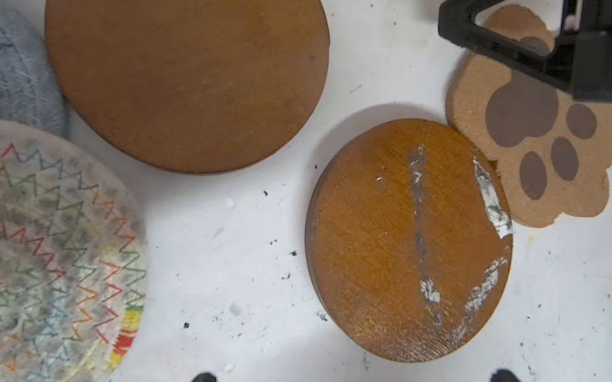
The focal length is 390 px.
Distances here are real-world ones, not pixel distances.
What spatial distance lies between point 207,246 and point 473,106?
14.8 cm

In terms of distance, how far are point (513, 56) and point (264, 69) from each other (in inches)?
4.24

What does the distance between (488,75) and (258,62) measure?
0.125 m

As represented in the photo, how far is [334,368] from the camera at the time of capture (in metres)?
0.186

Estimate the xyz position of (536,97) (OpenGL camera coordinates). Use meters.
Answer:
(0.133, 0.050, -0.210)

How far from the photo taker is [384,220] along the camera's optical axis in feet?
0.599

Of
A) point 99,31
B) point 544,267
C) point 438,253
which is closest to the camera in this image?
point 99,31

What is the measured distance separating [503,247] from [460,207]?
3.2 centimetres

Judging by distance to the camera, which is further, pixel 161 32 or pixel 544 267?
pixel 544 267

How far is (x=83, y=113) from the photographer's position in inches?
6.26

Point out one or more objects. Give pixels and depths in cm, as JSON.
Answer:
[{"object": "scuffed brown disc", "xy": [410, 239], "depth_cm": 18.5}]

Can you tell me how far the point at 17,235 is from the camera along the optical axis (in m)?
0.153

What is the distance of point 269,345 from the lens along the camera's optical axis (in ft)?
0.590

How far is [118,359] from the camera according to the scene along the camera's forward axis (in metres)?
0.162

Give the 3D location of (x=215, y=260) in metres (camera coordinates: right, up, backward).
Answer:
(-0.038, -0.027, -0.177)

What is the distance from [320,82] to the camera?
7.05 inches

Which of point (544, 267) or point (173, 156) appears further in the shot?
point (544, 267)

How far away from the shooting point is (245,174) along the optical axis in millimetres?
182
